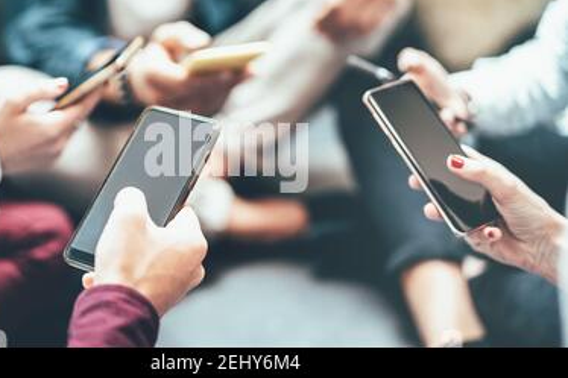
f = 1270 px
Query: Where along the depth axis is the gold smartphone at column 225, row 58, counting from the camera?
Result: The distance from the camera to the gold smartphone at column 225, row 58 comes out to 1.68m.
